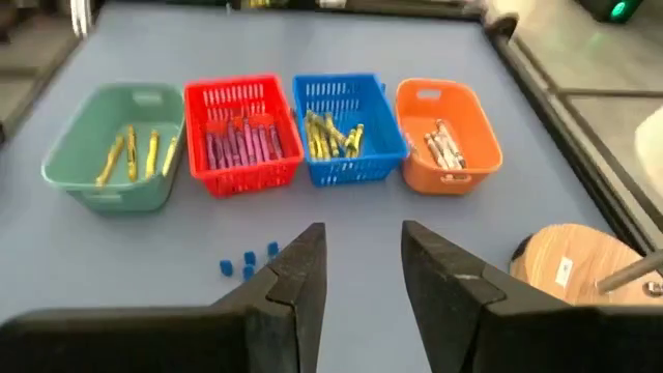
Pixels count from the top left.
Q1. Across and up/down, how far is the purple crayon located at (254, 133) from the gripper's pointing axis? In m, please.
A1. 0.109 metres to the left; 0.031 metres down.

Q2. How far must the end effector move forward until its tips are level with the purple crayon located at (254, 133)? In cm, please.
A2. About 33.1 centimetres.

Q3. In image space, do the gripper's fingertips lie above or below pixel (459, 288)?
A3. Above.

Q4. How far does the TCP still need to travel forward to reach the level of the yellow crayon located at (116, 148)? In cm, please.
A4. About 28.5 centimetres.

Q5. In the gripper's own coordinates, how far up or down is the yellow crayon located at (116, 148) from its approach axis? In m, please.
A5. 0.040 metres down.

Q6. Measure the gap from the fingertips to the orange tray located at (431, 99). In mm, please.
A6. About 401 millimetres.

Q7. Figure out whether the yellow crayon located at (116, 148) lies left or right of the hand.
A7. Left.

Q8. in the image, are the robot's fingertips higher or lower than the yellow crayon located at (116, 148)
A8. Lower.

